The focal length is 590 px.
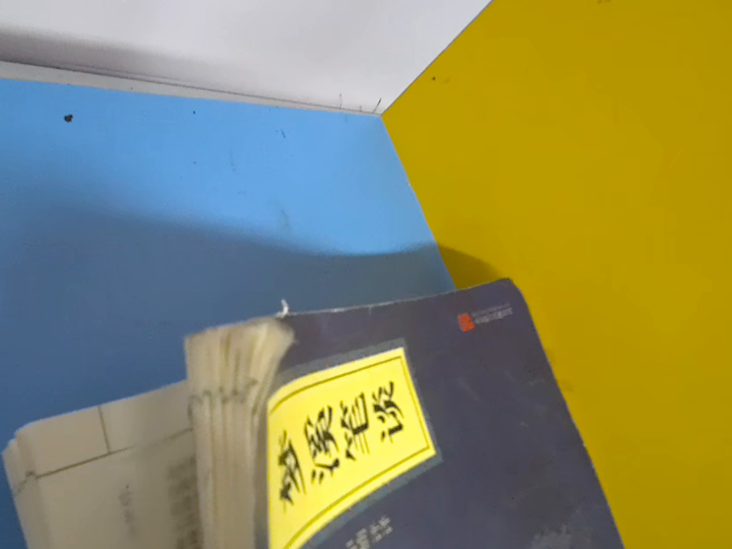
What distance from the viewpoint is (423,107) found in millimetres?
264

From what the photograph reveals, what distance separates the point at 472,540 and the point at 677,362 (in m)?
0.094

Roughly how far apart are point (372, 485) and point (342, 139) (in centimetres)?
15.4

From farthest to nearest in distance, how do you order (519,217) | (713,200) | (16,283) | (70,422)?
(519,217) → (713,200) → (16,283) → (70,422)

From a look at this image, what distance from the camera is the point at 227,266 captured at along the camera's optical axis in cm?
18.3

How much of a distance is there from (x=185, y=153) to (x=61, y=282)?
6.6cm

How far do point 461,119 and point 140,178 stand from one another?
132 mm

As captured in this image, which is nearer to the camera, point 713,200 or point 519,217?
point 713,200

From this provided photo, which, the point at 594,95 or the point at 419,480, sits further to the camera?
the point at 594,95

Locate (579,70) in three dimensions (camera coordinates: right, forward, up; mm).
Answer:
(66, 226, 62)

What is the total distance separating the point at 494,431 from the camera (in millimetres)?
184

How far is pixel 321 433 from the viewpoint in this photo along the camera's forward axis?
0.125 m

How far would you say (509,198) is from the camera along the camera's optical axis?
24.2 cm

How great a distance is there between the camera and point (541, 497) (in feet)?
0.624

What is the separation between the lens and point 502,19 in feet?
0.794

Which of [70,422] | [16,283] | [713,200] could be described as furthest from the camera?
[713,200]

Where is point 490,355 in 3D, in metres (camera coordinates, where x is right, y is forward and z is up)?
(0.036, 0.200, -0.025)

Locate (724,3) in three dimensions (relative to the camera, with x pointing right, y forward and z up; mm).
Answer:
(96, 203, 70)

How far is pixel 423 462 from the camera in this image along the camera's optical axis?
151mm

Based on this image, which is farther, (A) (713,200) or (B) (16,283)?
(A) (713,200)

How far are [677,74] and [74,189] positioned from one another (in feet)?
0.597

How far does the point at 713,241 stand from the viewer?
20.4 cm

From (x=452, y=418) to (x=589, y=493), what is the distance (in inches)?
2.91
